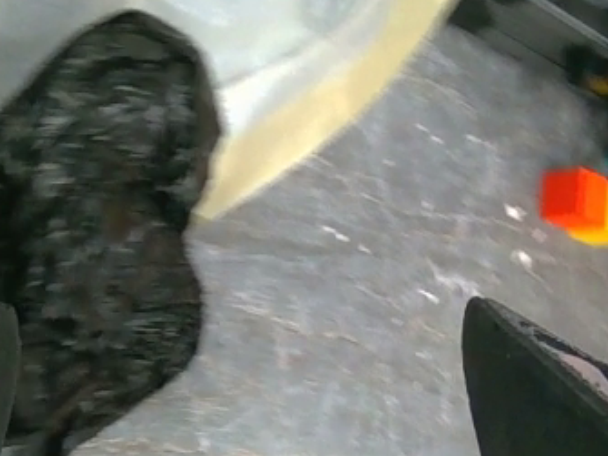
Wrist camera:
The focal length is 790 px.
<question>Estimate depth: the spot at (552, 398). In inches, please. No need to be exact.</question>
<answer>Roughly 4 inches.</answer>
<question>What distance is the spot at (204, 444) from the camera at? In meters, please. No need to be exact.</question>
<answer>Roughly 0.29 meters.</answer>
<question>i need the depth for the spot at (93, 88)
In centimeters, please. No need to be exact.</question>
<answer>Roughly 22 centimeters.</answer>
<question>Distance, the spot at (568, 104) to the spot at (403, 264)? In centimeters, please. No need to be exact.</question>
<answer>Roughly 16 centimeters.</answer>
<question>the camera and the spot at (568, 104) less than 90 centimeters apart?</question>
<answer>Yes.</answer>
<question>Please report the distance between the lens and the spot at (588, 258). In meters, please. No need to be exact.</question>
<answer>Roughly 0.45 meters.</answer>
